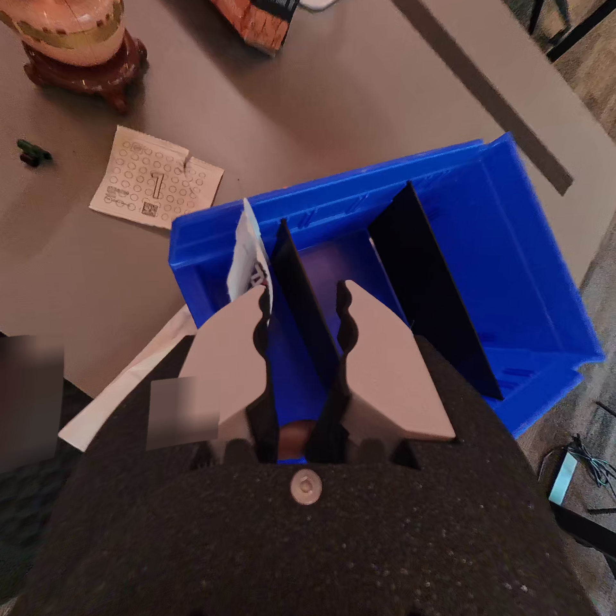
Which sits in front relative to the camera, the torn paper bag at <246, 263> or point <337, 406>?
That's point <337, 406>.
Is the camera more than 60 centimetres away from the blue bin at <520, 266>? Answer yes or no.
no
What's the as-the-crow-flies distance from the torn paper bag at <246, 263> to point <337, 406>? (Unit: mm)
approx 102 millimetres
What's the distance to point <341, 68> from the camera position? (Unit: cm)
30.8 centimetres.
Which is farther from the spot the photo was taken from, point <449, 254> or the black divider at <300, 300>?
Point <449, 254>, I'd say.
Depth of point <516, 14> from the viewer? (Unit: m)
It's roughly 1.476 metres from the lens.
